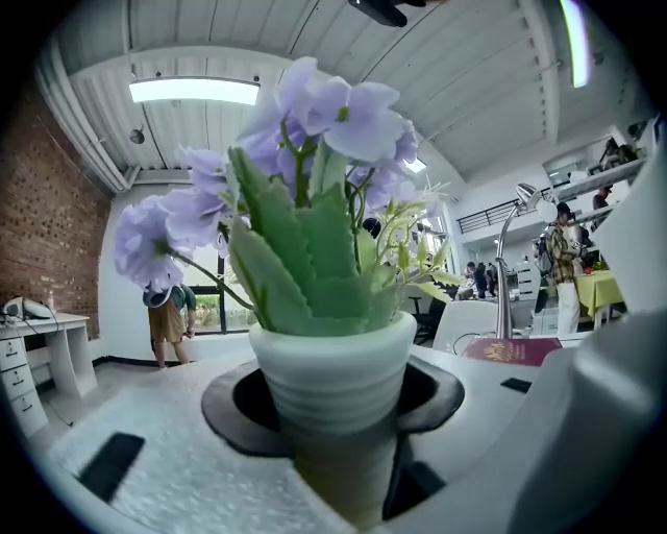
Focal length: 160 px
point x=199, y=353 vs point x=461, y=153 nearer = point x=199, y=353
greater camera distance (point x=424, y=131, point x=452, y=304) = point x=424, y=131
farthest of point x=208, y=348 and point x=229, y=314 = point x=229, y=314
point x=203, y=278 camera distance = 2.0m
